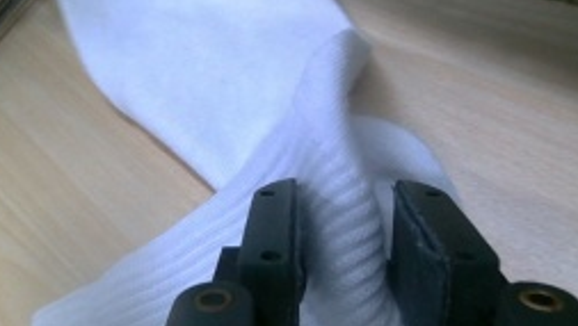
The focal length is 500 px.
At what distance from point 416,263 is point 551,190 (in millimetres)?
49

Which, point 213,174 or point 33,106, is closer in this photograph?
point 213,174

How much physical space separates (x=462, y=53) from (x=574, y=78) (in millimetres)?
28

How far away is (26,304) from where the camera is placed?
0.152 m

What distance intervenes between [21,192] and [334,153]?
12.5 cm

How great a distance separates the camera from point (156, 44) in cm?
16.9

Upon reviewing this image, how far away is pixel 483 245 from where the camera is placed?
0.071m

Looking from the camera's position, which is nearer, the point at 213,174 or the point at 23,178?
the point at 213,174

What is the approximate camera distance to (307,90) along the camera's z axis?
0.122m

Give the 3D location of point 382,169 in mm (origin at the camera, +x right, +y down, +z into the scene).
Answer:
(20, 2, 105)

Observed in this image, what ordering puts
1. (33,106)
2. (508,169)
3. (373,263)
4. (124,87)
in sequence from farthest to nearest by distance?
(33,106)
(124,87)
(508,169)
(373,263)

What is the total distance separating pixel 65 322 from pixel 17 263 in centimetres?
4.4

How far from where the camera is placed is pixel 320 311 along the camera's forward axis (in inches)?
3.62

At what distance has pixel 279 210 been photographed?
85 mm

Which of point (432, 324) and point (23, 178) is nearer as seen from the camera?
point (432, 324)

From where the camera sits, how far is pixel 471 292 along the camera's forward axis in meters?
0.067

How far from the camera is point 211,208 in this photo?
12.7 cm

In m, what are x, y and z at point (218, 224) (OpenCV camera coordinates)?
(-0.017, 0.015, 0.122)

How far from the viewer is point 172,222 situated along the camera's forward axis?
0.141 meters

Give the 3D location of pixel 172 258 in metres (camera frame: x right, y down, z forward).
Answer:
(-0.029, 0.024, 0.124)

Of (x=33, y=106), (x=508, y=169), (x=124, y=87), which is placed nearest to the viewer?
(x=508, y=169)

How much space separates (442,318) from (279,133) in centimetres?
6.8
